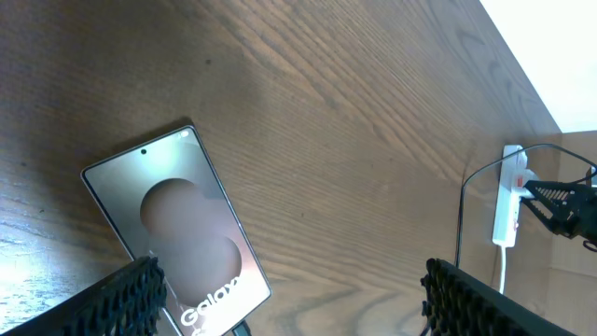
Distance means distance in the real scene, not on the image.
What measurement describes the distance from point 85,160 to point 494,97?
0.690 metres

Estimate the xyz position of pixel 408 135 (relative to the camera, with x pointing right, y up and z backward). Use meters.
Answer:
(0.146, 0.045, -0.414)

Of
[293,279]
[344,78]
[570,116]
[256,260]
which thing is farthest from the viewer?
[570,116]

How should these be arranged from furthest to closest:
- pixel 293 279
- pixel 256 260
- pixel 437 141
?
pixel 437 141, pixel 293 279, pixel 256 260

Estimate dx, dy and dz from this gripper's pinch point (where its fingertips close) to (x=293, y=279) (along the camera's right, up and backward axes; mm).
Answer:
(-7, -74, -200)

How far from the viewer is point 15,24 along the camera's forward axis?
0.562ft

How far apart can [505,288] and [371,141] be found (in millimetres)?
545

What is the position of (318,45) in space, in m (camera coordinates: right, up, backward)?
(0.018, 0.127, -0.313)

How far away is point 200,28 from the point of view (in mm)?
236

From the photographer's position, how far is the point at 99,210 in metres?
0.196

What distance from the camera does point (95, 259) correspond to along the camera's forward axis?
19.5 cm

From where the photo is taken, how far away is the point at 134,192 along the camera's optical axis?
20.0 centimetres

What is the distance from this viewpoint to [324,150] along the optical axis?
1.046 ft

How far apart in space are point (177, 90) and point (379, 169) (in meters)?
0.249

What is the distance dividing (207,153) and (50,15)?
4.87 inches

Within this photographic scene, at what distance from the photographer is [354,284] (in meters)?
0.349

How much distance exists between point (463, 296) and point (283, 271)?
230 mm

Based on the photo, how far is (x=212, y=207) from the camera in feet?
0.762

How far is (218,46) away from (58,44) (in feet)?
0.346

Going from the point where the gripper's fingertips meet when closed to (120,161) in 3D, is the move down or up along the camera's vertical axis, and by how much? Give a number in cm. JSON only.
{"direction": "up", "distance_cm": 3.9}

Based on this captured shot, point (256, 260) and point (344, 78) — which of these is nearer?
point (256, 260)

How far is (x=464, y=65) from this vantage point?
0.521m

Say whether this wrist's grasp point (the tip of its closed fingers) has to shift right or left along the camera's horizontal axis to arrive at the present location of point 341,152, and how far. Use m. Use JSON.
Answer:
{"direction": "right", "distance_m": 0.046}

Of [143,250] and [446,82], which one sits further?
[446,82]

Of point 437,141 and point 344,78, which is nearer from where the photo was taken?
point 344,78

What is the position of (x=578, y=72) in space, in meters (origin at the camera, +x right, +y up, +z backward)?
(0.649, 0.225, -0.702)

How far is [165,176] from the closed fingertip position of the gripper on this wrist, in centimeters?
15.2
